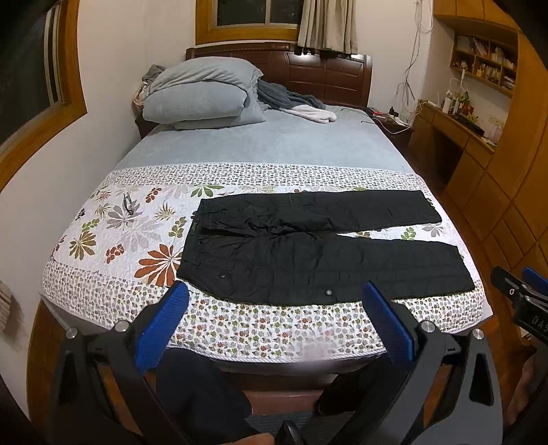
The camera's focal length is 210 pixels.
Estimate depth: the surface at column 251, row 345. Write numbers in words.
forty-two centimetres
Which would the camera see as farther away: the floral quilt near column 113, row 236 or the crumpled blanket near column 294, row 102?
the crumpled blanket
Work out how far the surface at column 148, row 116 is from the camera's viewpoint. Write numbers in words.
one hundred seven centimetres
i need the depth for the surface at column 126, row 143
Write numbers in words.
one hundred fifty-five centimetres
